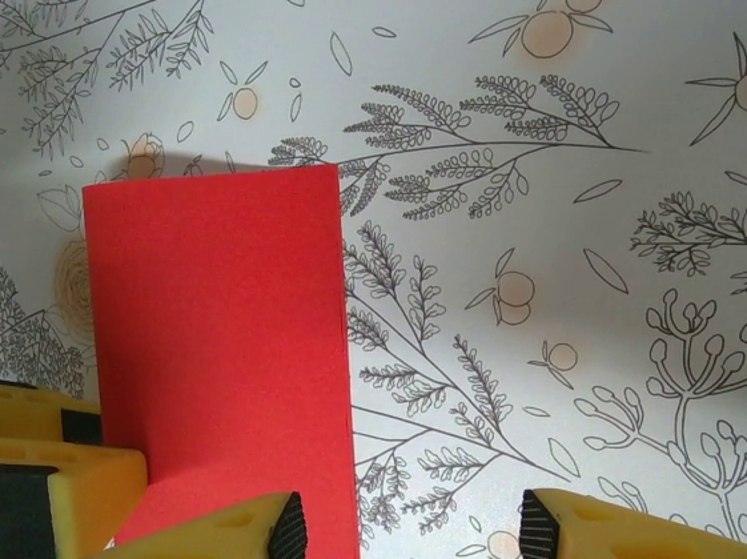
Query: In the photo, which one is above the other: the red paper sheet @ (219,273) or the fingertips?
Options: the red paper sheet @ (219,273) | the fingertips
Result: the red paper sheet @ (219,273)
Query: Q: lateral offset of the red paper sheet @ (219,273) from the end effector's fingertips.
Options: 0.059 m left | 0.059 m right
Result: 0.059 m left
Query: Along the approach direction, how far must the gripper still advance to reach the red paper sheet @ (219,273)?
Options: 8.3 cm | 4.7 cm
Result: 8.3 cm
